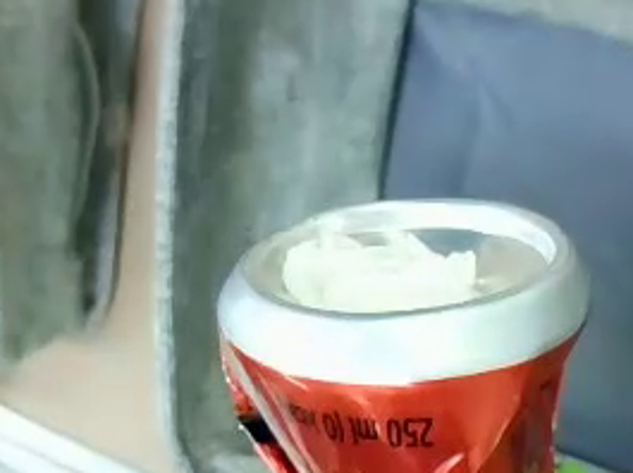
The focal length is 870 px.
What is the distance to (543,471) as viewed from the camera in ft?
0.361

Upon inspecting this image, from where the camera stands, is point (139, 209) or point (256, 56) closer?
point (256, 56)

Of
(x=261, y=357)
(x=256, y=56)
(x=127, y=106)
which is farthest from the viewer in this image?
(x=127, y=106)

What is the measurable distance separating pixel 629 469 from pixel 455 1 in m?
0.196

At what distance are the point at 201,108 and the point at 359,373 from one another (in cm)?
20.3

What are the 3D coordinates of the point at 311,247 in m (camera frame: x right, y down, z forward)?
(-0.001, 0.001, 0.121)

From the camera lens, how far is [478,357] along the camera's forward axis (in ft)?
0.323

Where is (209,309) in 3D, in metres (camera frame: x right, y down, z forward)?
(-0.041, 0.027, 0.327)

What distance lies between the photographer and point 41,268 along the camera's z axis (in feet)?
1.242

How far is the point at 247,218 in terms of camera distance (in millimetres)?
333

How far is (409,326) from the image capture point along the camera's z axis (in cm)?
9.8

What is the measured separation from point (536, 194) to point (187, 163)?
0.427 feet

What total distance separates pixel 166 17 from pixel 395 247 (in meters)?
0.299

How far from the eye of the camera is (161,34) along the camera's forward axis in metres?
0.389

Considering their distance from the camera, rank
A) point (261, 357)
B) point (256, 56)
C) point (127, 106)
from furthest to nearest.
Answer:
1. point (127, 106)
2. point (256, 56)
3. point (261, 357)

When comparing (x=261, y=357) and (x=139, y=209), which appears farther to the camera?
(x=139, y=209)

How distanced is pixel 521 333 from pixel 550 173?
0.228m

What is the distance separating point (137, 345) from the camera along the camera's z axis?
43.2 cm

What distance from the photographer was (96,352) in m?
0.446

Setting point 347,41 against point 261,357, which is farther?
point 347,41

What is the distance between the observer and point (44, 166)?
36.1 centimetres

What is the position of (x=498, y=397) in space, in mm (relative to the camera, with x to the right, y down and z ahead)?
(22, 19, 101)
